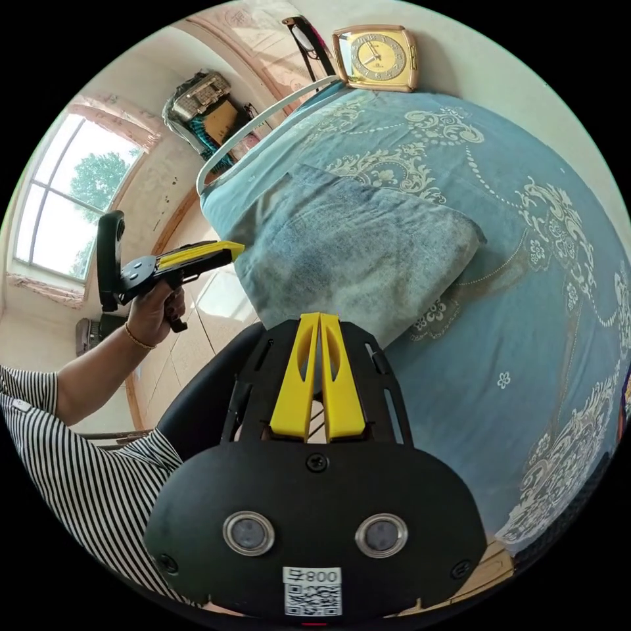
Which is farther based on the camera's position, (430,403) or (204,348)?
(204,348)

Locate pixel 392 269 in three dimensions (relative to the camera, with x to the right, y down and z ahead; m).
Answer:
(0.105, -0.071, 0.240)

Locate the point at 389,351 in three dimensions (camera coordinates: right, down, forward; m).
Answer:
(0.104, 0.045, 0.253)

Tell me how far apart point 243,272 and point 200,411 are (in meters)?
0.278

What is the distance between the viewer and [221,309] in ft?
4.196

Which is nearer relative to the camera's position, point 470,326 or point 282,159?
point 470,326

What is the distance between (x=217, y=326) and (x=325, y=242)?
4.113 feet

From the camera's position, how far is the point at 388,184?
30.2 centimetres

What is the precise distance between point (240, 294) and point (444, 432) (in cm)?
129.6

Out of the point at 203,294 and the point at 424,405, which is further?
the point at 203,294

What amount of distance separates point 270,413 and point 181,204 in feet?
10.685

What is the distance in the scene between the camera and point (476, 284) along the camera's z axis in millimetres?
217

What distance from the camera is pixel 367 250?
0.262 m

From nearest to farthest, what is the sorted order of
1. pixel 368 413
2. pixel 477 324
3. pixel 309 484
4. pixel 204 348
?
1. pixel 309 484
2. pixel 368 413
3. pixel 477 324
4. pixel 204 348

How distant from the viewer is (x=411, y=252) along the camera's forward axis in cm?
24.7

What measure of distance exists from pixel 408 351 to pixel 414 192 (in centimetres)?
30.1

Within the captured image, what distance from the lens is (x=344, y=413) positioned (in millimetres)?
64

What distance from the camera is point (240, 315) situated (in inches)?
46.91

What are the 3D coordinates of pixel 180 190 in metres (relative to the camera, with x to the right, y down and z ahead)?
(-1.956, -1.847, 1.791)

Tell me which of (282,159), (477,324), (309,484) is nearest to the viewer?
(309,484)

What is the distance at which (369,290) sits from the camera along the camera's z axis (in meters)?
0.244

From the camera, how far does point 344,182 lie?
11.45 inches

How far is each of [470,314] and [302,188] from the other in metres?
0.384
